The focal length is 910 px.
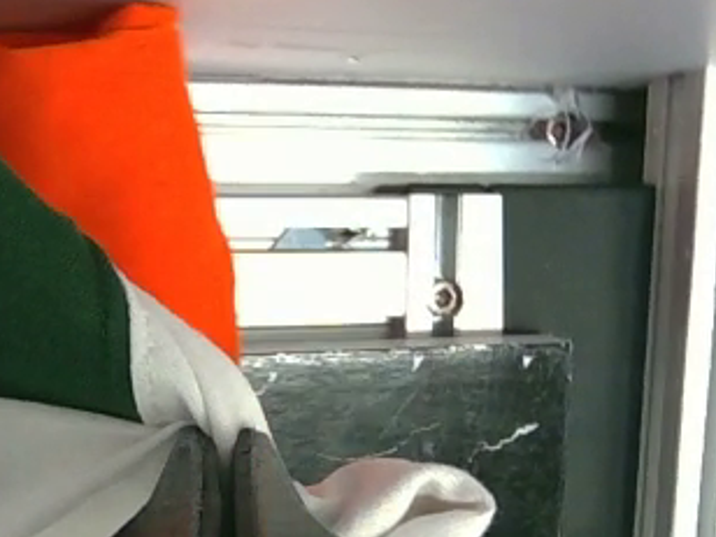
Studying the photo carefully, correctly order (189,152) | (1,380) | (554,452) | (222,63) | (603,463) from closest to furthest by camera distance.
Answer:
(1,380)
(189,152)
(222,63)
(554,452)
(603,463)

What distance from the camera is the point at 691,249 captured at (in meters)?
0.328

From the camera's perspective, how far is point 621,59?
0.982ft

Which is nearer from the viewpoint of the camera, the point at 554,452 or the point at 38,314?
the point at 38,314

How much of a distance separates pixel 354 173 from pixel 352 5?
113 millimetres

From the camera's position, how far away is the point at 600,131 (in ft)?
1.179

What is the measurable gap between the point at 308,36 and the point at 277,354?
0.094 m

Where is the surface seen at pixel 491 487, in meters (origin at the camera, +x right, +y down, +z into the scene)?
(0.044, 0.073, 0.306)

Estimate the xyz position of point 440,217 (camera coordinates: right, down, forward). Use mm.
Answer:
(27, -17, 313)

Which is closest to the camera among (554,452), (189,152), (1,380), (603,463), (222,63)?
(1,380)

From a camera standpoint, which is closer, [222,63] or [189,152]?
[189,152]

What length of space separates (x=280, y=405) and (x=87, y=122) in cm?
11.9

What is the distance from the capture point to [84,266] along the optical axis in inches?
5.95

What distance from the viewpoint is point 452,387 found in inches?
11.75

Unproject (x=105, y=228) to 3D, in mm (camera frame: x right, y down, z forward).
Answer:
(-56, -9, 198)

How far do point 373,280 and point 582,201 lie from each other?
0.265 ft

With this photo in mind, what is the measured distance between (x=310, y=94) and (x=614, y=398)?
0.501 feet

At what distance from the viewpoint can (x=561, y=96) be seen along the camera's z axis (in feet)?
1.166

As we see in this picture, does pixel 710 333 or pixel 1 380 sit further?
pixel 710 333

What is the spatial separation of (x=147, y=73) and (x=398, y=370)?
0.133 m

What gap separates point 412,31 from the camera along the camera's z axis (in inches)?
9.82

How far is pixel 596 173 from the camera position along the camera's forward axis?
356 mm

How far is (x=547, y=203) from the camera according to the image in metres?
0.325
